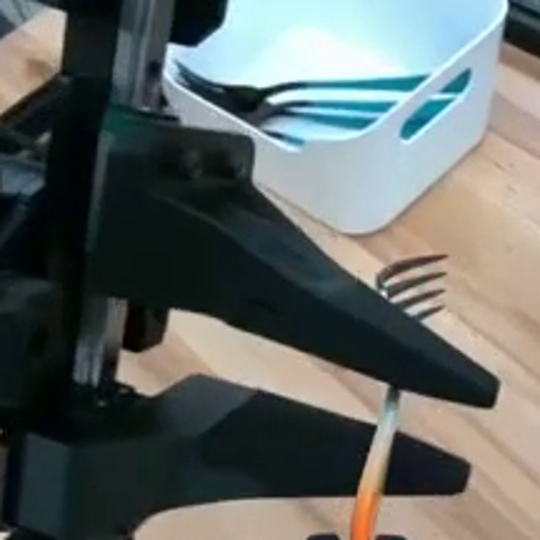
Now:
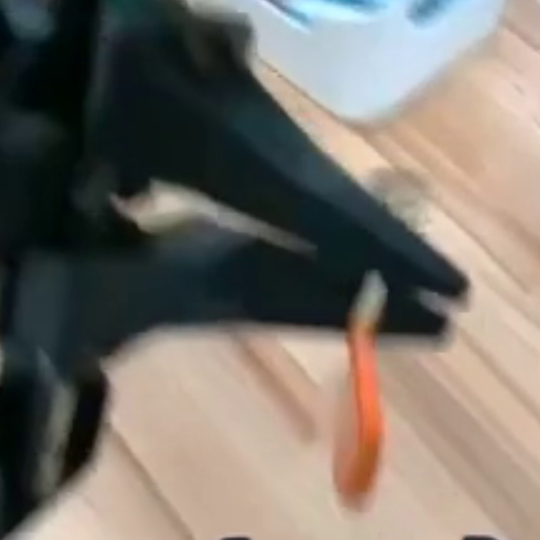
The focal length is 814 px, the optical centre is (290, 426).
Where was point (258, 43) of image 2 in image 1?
[255, 166]
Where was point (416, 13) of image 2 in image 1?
[405, 128]
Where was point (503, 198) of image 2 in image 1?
[508, 294]
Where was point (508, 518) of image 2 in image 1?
out of view
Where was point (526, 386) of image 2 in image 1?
out of view
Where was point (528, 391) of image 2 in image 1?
out of view
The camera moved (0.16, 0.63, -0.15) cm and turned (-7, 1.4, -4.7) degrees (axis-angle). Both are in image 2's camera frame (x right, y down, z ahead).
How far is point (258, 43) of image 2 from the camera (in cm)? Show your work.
Same point in image 1: (255, 166)
Lens distortion: small
Corrected for the turn = (255, 166) rotated by (7, -1.4, 4.7) degrees = (260, 48)
Shift in y = 48 - 43 = 5 px, too small to triangulate
Depth by eye ≈ 47.3 cm
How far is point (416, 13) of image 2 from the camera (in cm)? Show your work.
Same point in image 1: (405, 128)
Lens distortion: small
Corrected for the turn = (405, 128) rotated by (7, -1.4, 4.7) degrees = (420, 21)
Shift in y = 21 - 13 = 8 px, too small to triangulate
Depth by eye ≈ 39.1 cm
